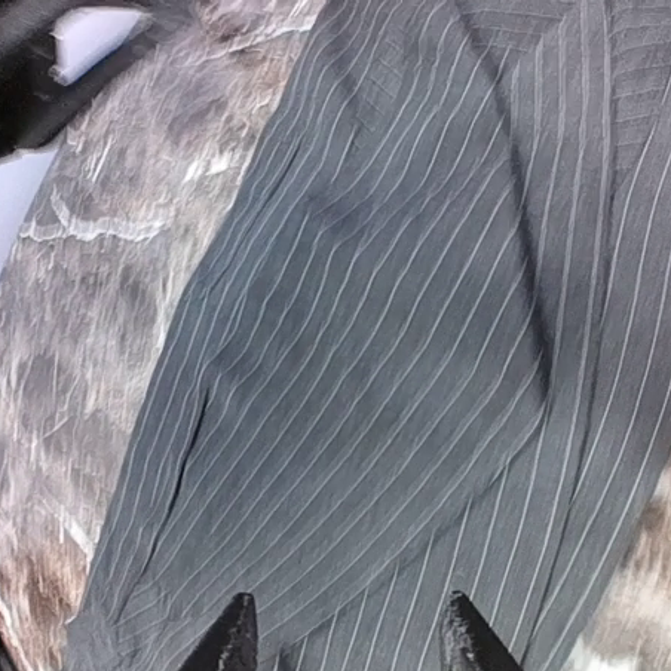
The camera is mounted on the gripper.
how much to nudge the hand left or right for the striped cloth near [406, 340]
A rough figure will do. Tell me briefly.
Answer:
I'd say 25 mm right.
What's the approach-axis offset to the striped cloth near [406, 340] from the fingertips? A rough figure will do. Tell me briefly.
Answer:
The striped cloth near [406, 340]: 142 mm.
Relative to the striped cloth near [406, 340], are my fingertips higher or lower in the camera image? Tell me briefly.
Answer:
The fingertips are lower in the camera image.
